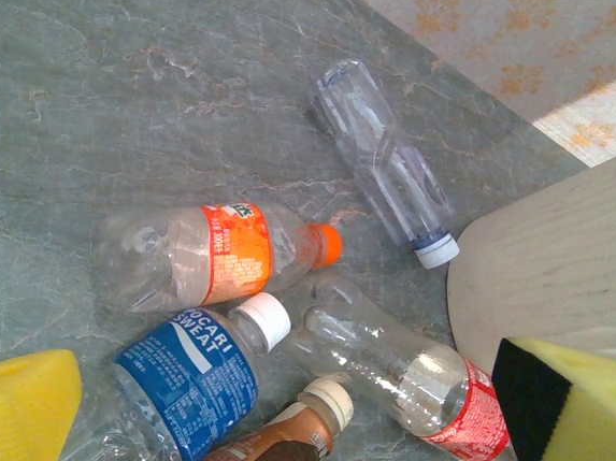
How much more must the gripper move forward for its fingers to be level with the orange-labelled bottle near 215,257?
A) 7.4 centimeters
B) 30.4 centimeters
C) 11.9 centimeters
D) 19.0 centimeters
C
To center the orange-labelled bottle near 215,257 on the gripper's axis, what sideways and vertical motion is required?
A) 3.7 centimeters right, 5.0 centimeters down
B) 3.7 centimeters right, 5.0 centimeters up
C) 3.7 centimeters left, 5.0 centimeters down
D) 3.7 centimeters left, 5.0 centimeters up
C
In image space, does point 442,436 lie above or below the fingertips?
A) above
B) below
B
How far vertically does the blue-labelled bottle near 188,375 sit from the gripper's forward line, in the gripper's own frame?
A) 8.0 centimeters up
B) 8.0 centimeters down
B
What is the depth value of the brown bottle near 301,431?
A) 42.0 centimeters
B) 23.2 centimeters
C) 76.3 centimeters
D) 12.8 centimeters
B
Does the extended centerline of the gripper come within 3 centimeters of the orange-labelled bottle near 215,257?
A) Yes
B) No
B
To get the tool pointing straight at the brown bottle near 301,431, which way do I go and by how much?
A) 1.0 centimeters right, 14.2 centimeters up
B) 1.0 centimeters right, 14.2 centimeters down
B
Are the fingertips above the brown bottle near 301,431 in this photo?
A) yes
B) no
A
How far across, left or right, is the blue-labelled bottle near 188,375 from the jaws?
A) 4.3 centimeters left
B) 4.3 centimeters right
A
